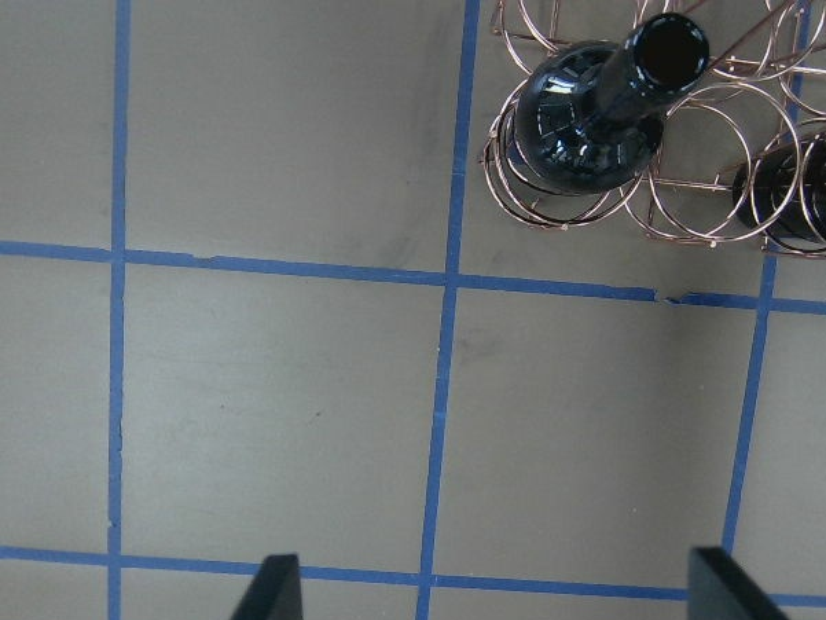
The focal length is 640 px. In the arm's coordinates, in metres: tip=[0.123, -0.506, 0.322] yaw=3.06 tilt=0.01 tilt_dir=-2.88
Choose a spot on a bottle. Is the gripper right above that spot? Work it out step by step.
Bottle: at (594, 103)
Spot straight below the gripper: (454, 369)
Error right in the picture ≈ 0.054 m
Error up in the picture ≈ 0.141 m
Picture right, in the arm's axes = (cos(yaw), sin(yaw)) = (cos(3.06), sin(3.06)) = (-0.997, 0.082)
Picture up, in the arm's axes = (-sin(yaw), cos(yaw)) = (-0.082, -0.997)
Move = error right * picture right + error up * picture up = 0.054 * (-0.997, 0.082) + 0.141 * (-0.082, -0.997) = (-0.065, -0.136) m
Target = tip + move = (0.123, -0.506) + (-0.065, -0.136) = (0.058, -0.642) m
Length of the move = sqrt((-0.065)^2 + (-0.136)^2) = 0.151 m
Lined up (within 0.02 m)? 0.151 >= 0.02, so no
